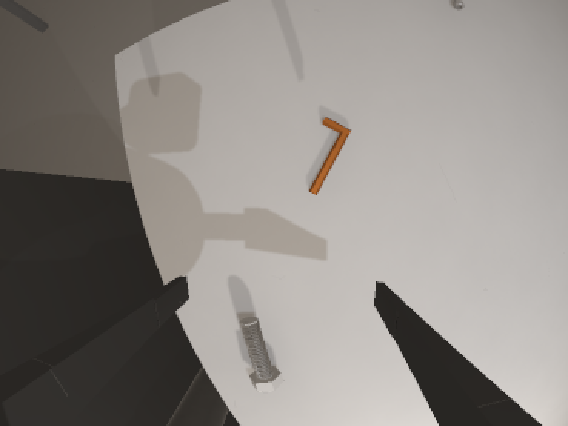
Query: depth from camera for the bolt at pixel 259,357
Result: About 19.7 centimetres.
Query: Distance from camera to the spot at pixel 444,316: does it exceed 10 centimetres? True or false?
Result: True.
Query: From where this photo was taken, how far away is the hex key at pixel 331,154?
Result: About 19.7 centimetres.
